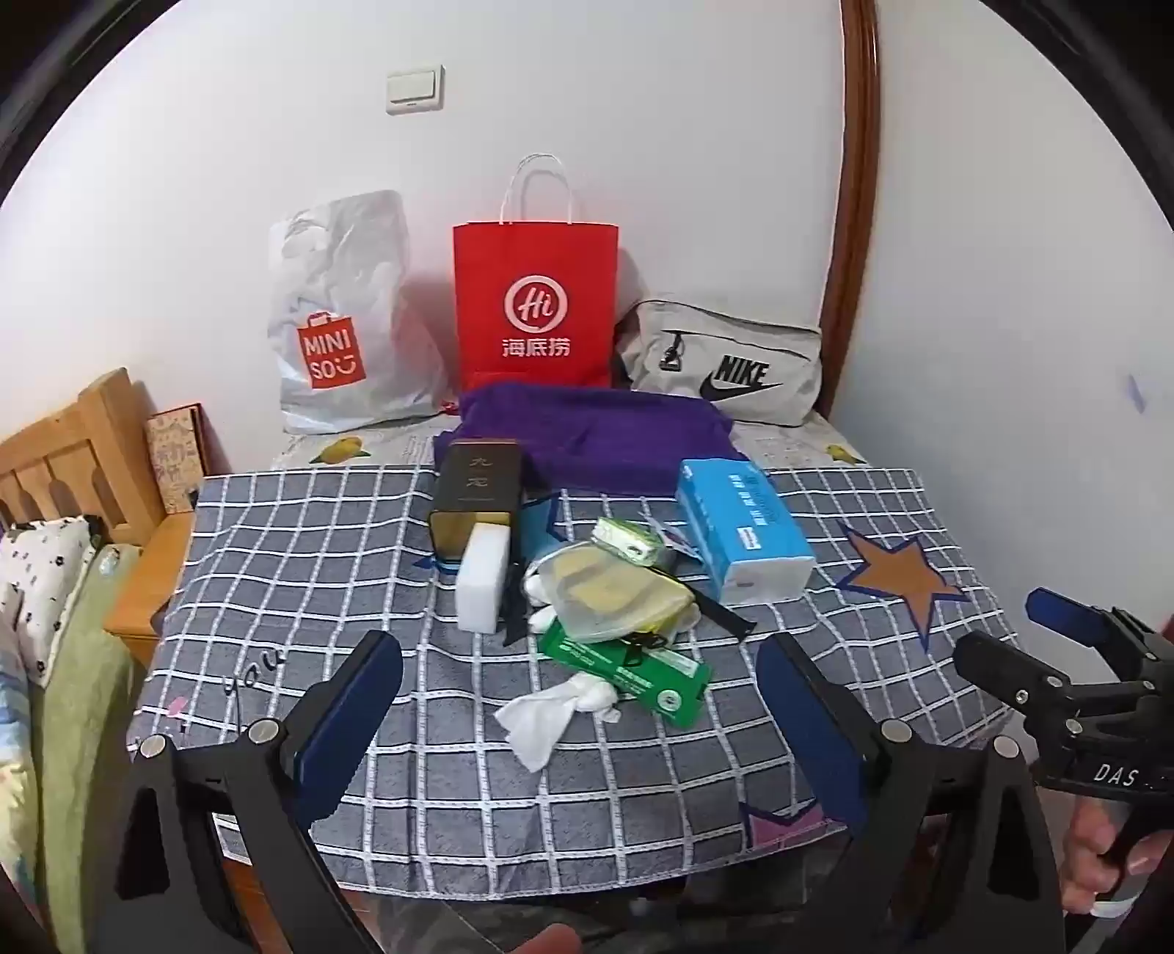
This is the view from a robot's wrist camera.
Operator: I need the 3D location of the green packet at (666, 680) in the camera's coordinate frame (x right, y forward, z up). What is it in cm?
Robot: (6.4, 31.0, -12.5)
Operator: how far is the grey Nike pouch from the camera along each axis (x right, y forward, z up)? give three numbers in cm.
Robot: (27.6, 64.0, 21.8)
